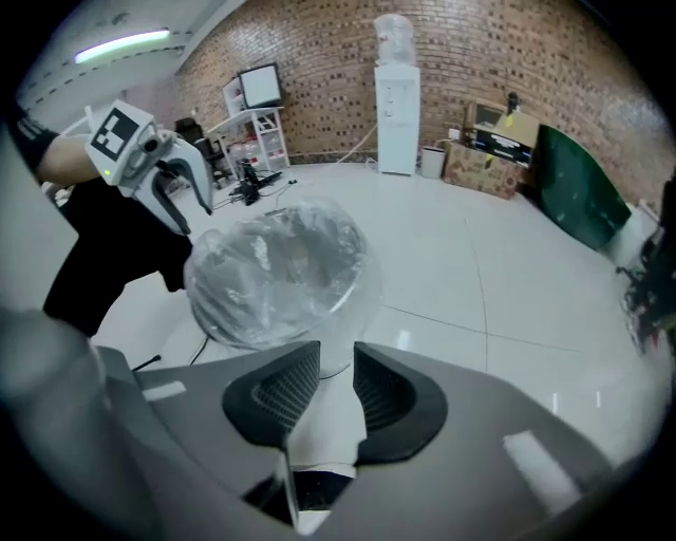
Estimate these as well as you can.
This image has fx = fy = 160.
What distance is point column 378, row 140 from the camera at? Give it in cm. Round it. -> Estimated at 104 cm.
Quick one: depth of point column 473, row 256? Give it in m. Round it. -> That's 0.52 m.
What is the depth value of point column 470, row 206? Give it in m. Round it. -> 0.78 m, roughly.
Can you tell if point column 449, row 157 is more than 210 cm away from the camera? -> no
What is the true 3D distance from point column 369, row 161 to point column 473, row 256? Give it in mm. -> Best guess: 1461 mm.
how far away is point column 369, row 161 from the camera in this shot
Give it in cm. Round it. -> Somewhere near 150 cm.
